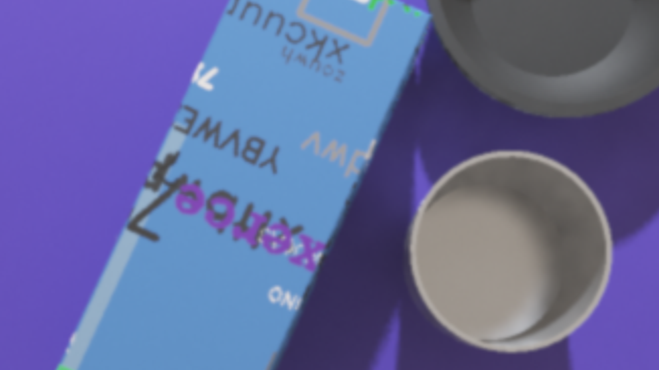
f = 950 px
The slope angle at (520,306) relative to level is 0 degrees.
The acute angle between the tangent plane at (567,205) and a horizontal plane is 88 degrees.
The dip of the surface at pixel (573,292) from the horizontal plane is 87 degrees.
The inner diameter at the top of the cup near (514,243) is 0.06 metres.
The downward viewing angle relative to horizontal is 81 degrees.
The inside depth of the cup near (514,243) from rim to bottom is 0.04 metres.
